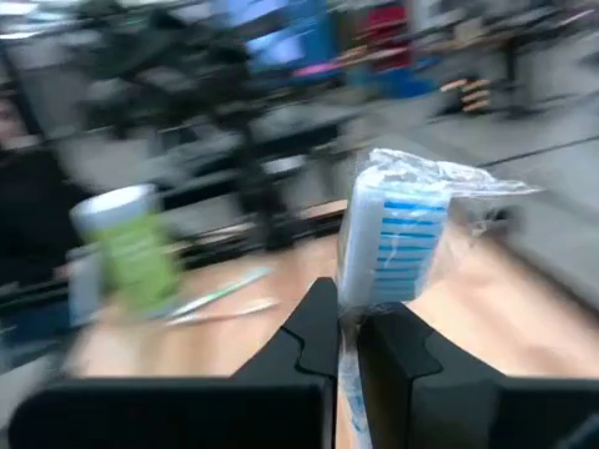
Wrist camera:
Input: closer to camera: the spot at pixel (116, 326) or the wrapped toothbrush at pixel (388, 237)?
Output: wrapped toothbrush at pixel (388, 237)
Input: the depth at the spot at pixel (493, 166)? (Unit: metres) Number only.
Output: 3.44
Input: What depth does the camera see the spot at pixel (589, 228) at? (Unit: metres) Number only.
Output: 2.28
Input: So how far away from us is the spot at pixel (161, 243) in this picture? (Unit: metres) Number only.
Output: 0.70
